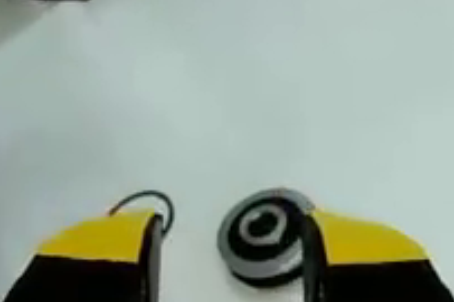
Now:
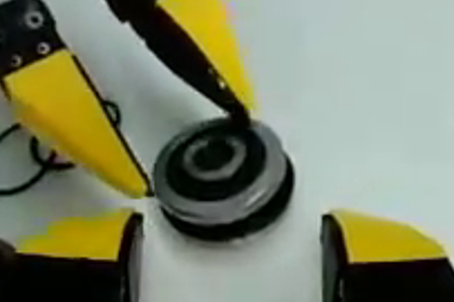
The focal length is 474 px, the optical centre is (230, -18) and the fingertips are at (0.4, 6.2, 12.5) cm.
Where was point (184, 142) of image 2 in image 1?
[238, 215]
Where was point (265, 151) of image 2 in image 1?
[300, 214]
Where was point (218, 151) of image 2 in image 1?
[265, 220]
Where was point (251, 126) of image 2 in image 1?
[285, 194]
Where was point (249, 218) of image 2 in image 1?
[294, 268]
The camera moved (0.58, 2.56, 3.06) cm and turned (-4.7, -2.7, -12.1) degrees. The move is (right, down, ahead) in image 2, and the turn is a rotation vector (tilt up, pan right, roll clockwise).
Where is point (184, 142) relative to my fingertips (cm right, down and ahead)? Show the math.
Same point in image 1: (238, 215)
Lens distortion: too large to triangulate
Depth by eye ≈ 14.7 cm
Right of the camera ≈ -1.5 cm
Down from the camera ≈ 5.2 cm
Offset = (right, down, depth) - fingertips = (-1.5, 5.2, 14.7) - (0.4, 6.2, 12.5) = (-1.9, -1.0, 2.2) cm
Is that point where the fingertips would close? no
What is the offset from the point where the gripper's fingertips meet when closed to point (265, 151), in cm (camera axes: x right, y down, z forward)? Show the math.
Same point in image 1: (300, 214)
Lens distortion: too large to triangulate
Depth by eye ≈ 13.6 cm
Right of the camera ≈ 1.0 cm
Down from the camera ≈ 5.1 cm
Offset = (right, down, depth) - fingertips = (1.0, 5.1, 13.6) - (0.4, 6.2, 12.5) = (0.6, -1.1, 1.1) cm
Is that point where the fingertips would close? maybe
